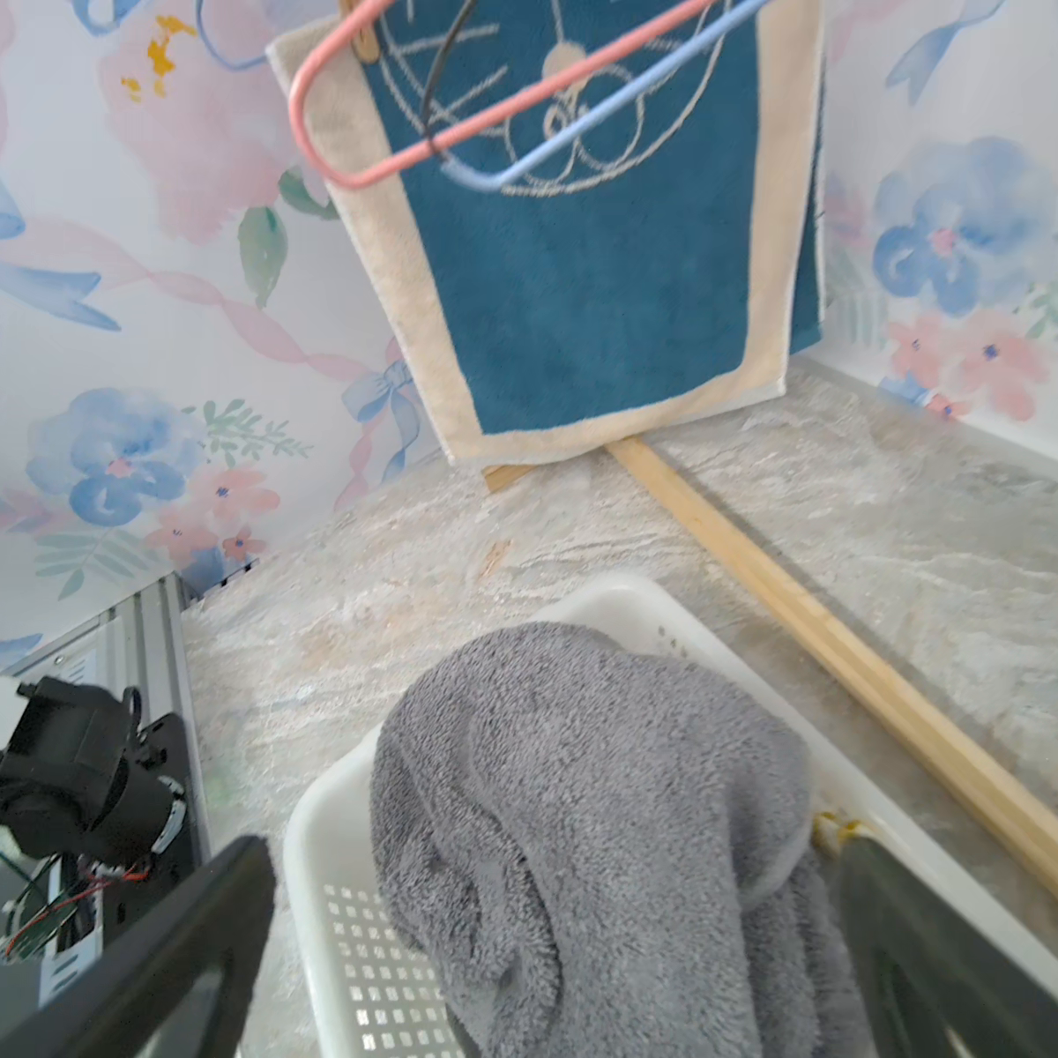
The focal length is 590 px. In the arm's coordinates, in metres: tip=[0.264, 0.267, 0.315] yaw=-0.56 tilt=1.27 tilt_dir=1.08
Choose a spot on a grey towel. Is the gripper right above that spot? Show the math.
Grey towel: at (591, 791)
Spot straight below the gripper: (666, 1031)
Gap right in the image ~ -0.020 m
Gap up in the image ~ 0.070 m
Image right, in the arm's axes = (cos(yaw), sin(yaw)) = (cos(-0.56), sin(-0.56)) = (0.847, -0.531)
Image up, in the arm's axes = (-sin(yaw), cos(yaw)) = (0.531, 0.847)
Move = gap right * image right + gap up * image up = -0.020 * (0.847, -0.531) + 0.070 * (0.531, 0.847) = (0.020, 0.070) m
New position = tip + move = (0.264, 0.267) + (0.020, 0.070) = (0.284, 0.337) m
Distance to move = sqrt(0.020**2 + 0.070**2) = 0.073 m
Lined up (within 0.02 m)? 0.073 >= 0.02, so no
